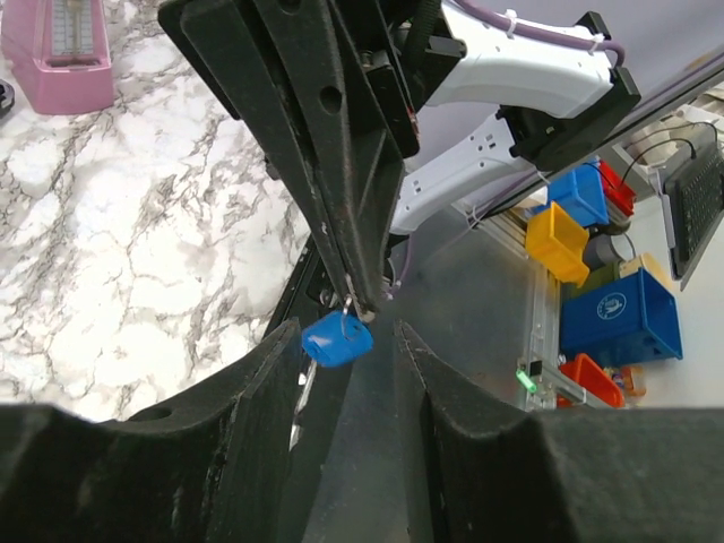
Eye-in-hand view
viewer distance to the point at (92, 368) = 18.7 inches
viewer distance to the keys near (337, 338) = 6.8 inches
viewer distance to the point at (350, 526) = 22.5 inches
